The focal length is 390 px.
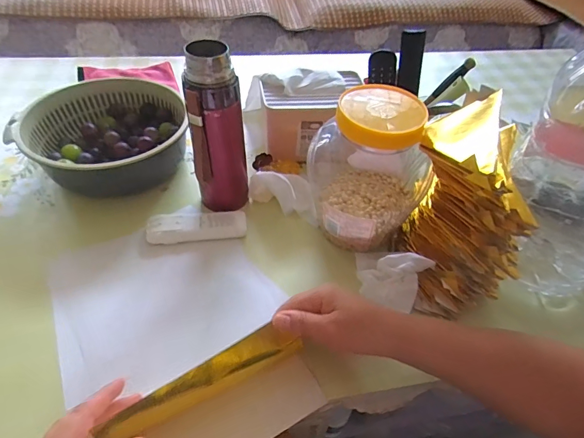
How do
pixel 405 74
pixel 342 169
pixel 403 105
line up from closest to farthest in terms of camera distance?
pixel 403 105 < pixel 342 169 < pixel 405 74

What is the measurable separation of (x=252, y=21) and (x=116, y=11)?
0.39m

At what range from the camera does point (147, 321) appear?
0.44m

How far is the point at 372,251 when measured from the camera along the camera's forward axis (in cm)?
51.6

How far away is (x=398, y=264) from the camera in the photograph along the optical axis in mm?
461

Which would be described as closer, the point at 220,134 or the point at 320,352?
the point at 320,352

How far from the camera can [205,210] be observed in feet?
1.87

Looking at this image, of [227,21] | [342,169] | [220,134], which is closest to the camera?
[220,134]

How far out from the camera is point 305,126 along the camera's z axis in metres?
0.60

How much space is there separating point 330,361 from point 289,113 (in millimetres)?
358

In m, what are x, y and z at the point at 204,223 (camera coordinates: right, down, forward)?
(-0.115, 0.007, 0.528)

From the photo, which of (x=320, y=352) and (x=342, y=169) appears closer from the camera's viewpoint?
(x=320, y=352)

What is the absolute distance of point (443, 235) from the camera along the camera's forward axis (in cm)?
45.5

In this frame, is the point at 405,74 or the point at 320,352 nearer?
the point at 320,352

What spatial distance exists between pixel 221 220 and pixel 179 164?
5.44 inches

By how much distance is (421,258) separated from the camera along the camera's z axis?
18.43 inches

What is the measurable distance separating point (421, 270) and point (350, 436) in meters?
0.40

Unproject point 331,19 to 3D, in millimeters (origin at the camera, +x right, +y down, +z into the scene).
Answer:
(131, -651, 1299)

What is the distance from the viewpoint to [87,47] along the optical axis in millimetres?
1233

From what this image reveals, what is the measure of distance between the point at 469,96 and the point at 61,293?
1.736 feet

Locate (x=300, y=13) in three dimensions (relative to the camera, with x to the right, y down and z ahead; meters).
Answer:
(0.029, -0.664, 1.295)

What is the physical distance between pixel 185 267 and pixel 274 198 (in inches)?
6.46

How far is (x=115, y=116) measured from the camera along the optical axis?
26.36 inches
